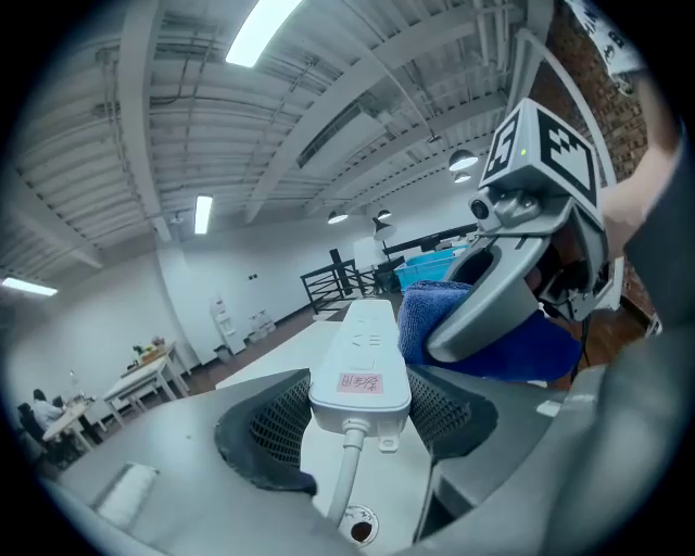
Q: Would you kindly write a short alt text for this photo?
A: Fisheye view of a gripper holding a white power strip while a second gripper holds a blue cloth against it in a large indoor room.
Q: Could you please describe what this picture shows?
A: The picture shows a wide, round view of a bright room with white walls and an exposed ceiling, where a gripper holds a white power strip with a pink label and another gripper with black-and-white markers holds a blue cloth next to it.
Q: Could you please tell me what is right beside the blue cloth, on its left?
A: A white power strip is right beside the blue cloth, on its left.
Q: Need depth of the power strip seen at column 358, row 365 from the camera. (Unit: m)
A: It's about 0.10 meters away.
